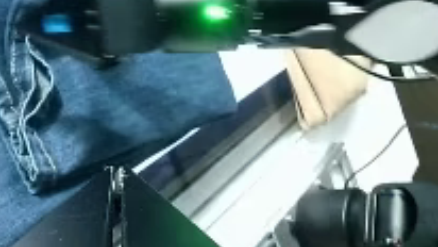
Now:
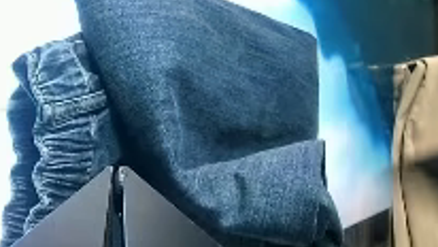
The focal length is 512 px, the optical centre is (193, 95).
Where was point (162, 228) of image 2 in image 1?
on the gripper
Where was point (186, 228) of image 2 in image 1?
on the gripper
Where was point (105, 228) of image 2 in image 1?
on the gripper
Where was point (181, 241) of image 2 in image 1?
on the gripper
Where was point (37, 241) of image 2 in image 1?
on the gripper
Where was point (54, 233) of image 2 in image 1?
on the gripper
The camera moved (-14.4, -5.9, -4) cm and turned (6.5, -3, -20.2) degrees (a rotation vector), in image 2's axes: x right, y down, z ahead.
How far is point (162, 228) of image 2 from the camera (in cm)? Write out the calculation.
Match in image 1: it moves with the camera, so can't triangulate
Depth by eye ≈ 11.5 cm
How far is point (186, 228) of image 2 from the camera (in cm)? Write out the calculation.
Match in image 1: it moves with the camera, so can't triangulate
Depth by eye ≈ 11.3 cm
